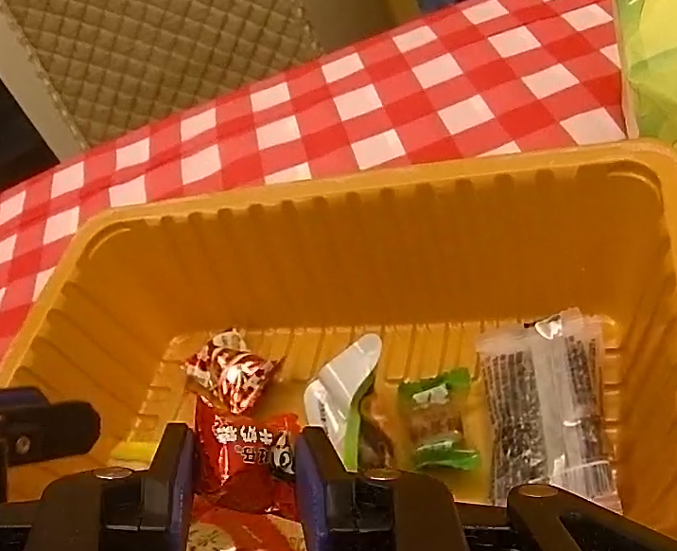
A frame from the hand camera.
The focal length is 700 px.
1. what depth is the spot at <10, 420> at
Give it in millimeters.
Approximately 192 mm.
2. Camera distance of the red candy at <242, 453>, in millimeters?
Approximately 264 mm.
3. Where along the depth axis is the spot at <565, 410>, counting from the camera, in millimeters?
Approximately 226 mm.
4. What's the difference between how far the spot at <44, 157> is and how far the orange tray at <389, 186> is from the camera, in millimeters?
Approximately 2100 mm.
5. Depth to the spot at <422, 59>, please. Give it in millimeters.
Approximately 453 mm.
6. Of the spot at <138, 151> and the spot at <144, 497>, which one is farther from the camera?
The spot at <138, 151>.
